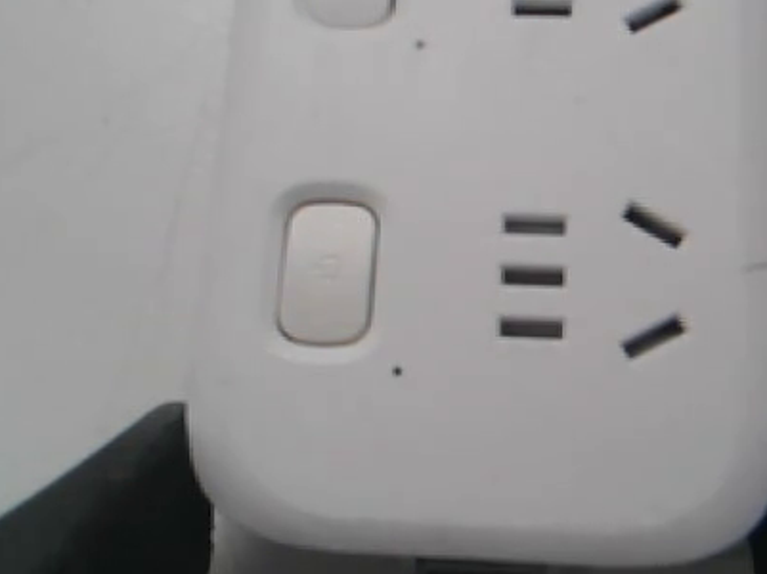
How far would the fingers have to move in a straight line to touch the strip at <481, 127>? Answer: 0.049 metres.
